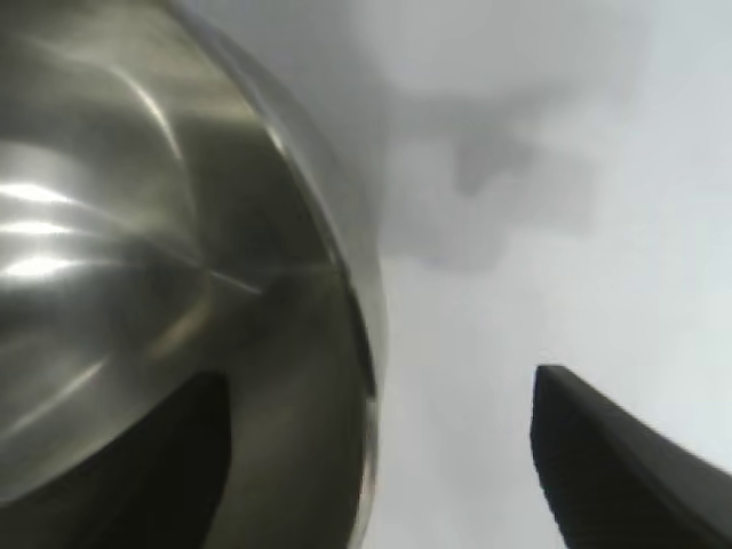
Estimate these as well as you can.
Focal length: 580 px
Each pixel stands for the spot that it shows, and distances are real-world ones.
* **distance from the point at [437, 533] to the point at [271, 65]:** 9.0 inches
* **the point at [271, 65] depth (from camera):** 10.7 inches
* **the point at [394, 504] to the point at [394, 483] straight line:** 0.4 inches
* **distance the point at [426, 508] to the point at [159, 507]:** 8.1 inches
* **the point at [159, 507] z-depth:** 3.4 inches
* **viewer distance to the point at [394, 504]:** 10.7 inches
